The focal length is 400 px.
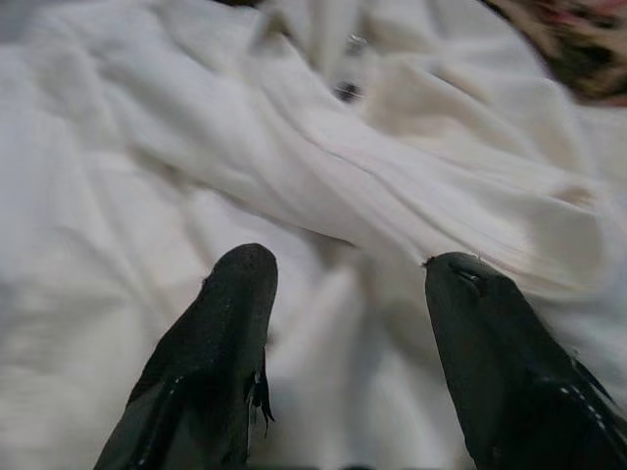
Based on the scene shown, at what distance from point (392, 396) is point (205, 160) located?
135mm

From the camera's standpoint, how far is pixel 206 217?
0.189 m

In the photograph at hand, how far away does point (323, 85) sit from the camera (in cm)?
20.1

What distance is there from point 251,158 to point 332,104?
0.162 ft

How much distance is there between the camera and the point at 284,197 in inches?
6.61

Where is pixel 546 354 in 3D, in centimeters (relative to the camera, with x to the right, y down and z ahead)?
(3.6, 1.9, 6.3)

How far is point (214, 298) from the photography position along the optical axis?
73 millimetres

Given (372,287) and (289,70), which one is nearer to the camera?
(372,287)

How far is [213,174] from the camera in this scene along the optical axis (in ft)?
0.628

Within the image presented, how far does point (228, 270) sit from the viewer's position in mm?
83

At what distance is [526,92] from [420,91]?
4.7 cm

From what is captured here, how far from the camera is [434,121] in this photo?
173 mm

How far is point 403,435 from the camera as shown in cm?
13.0

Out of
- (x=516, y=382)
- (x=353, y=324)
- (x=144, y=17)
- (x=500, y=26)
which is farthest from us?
(x=144, y=17)

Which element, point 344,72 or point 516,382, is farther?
point 344,72

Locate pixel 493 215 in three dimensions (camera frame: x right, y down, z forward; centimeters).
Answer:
(6.3, -0.7, 14.3)

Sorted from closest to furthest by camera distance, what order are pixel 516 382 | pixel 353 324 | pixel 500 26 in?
pixel 516 382, pixel 353 324, pixel 500 26

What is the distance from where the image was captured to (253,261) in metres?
0.089

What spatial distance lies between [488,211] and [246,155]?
10.2 cm

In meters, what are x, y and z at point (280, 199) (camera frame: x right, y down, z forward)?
(-0.015, -0.016, 0.169)

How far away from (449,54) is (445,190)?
76 mm

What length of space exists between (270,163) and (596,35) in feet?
0.528

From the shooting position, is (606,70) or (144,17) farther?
(144,17)
